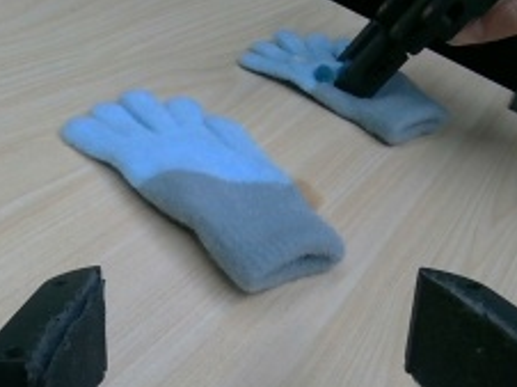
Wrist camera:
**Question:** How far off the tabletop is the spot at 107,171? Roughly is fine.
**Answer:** around 0 cm

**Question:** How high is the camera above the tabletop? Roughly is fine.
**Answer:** around 14 cm

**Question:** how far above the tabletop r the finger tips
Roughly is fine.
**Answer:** around 6 cm

